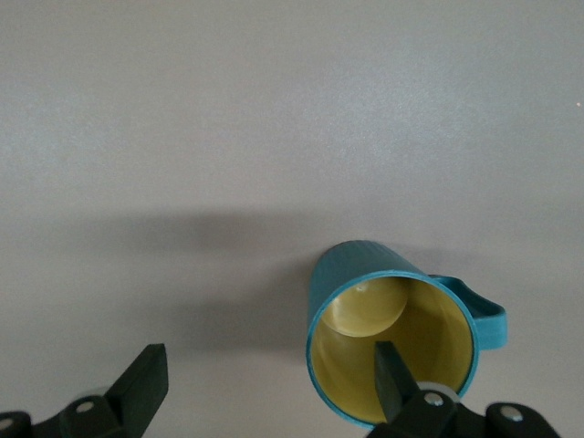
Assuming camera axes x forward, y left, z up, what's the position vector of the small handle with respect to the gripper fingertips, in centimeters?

(1.4, -11.0, 1.1)

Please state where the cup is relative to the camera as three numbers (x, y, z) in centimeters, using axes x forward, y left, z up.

(25.5, -5.5, -5.5)

